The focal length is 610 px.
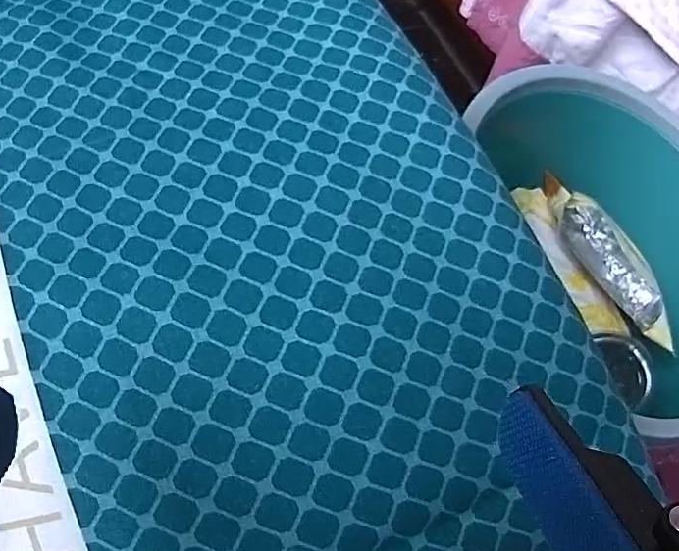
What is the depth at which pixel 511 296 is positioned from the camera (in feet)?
0.675

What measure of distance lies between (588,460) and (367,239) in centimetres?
12.5

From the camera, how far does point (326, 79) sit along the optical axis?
23.2cm

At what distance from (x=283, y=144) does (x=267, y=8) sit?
7.9 cm

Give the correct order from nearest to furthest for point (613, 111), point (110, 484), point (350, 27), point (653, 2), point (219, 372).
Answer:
point (110, 484) < point (219, 372) < point (350, 27) < point (613, 111) < point (653, 2)

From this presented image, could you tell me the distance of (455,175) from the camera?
222mm

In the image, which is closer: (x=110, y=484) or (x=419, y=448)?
(x=110, y=484)

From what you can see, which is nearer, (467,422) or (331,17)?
(467,422)

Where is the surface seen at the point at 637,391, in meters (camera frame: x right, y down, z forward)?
(0.182, 0.072, 0.331)

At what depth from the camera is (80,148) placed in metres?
0.195

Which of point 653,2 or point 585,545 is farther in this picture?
point 653,2

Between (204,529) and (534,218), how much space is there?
1.071 feet

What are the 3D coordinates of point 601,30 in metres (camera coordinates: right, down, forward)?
(0.244, -0.212, 0.477)

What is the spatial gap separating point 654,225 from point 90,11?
0.396 m

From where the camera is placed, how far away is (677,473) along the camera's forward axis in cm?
53.6

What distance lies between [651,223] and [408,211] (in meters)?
0.287

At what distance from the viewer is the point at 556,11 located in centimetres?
48.9

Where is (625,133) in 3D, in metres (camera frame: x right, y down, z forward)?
(0.203, -0.094, 0.381)

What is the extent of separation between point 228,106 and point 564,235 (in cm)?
24.3

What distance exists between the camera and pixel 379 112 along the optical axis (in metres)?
0.229

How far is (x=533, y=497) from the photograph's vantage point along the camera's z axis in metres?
0.106

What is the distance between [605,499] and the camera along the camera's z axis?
8.1cm

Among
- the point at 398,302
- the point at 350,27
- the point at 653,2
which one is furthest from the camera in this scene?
the point at 653,2
